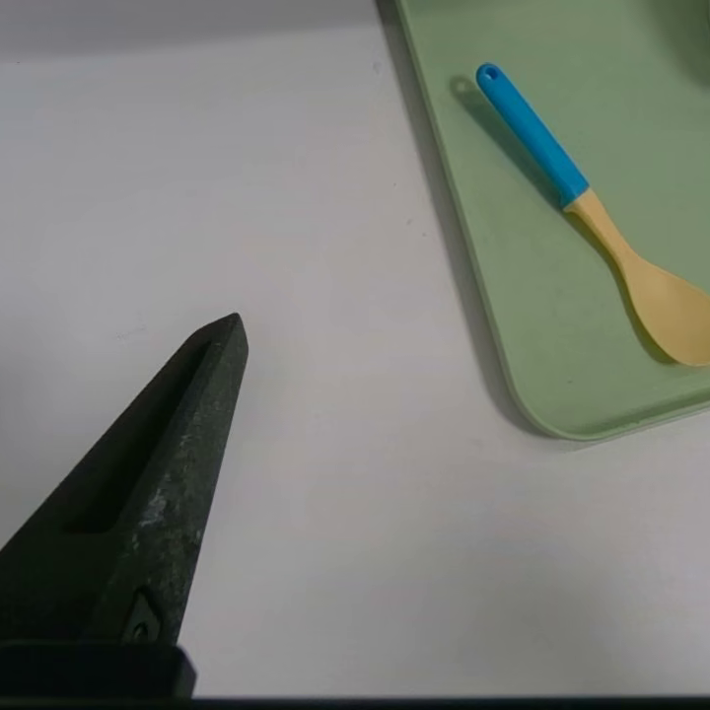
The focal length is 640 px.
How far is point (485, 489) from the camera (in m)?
0.28
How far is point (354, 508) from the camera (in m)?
0.27
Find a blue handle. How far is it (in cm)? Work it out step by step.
Pixel: (499, 90)
Edge pixels: (486, 64), (576, 197)
Apparent size = sqrt((576 - 486)^2 + (197 - 64)^2) = 161 px
Actual size: about 7.8 cm
Depth = focal length * actual size / apparent size = 640 * 7.8 / 161 = 31.0 cm
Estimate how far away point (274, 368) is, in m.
0.27
